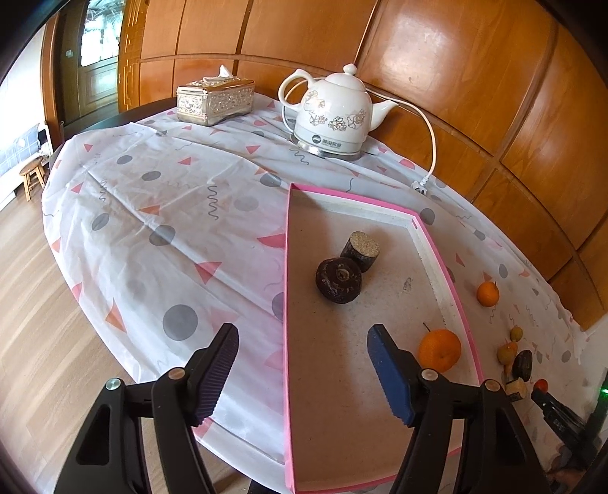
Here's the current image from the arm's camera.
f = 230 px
Query: If a sonar at the camera pinged, whose echo would come back last, the orange fruit located at (440, 349) or the white electric kettle?
Result: the white electric kettle
Query: Which side of the white electric kettle, right or left in the camera view, faces away from the orange fruit located at (440, 349)?
Result: left
Query: If a lamp at the camera lit two equally pale objects, which would get more light, the white electric kettle or the orange fruit located at (440, 349)?
Result: the orange fruit
Query: If the dark round fruit located at (338, 275) were moved halfway toward the orange fruit located at (440, 349), would it then be left of the orange fruit located at (440, 349) in the camera's view?
Result: yes
Query: Does the silver tissue box located at (205, 102) appear somewhere other than right of the photo's centre?
Result: yes
